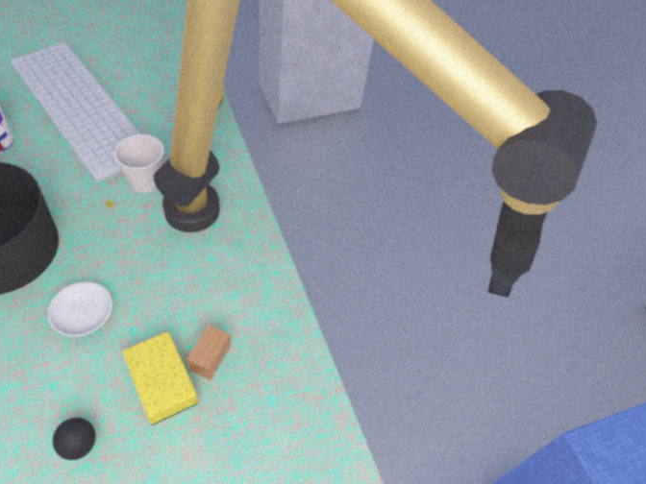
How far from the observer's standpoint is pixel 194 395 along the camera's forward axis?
81.0 centimetres

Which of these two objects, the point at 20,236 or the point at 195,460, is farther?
the point at 20,236

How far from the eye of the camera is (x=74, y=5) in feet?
4.611

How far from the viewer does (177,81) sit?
1269 millimetres

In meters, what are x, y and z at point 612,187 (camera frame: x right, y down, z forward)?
(1.198, -0.225, 2.424)

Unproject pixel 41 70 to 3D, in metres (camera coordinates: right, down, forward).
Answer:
(-0.623, -0.381, 1.223)

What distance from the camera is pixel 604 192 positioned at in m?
2.403

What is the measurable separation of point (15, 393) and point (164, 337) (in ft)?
0.764

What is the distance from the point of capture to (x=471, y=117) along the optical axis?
567 mm

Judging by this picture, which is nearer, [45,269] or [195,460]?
[195,460]

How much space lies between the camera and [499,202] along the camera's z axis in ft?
7.600

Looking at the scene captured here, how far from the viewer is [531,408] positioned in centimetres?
181.2

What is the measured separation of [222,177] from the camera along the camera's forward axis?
3.647ft

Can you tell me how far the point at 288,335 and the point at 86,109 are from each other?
66.2 cm

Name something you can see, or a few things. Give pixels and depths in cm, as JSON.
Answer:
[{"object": "keyboard", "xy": [77, 107], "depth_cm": 116.6}, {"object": "sponge", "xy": [160, 377], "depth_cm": 81.8}, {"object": "bowl", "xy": [80, 309], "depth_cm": 90.7}, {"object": "ball", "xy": [74, 439], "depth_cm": 74.1}]

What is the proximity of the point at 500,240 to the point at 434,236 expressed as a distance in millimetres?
1541

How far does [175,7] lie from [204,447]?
3.674ft
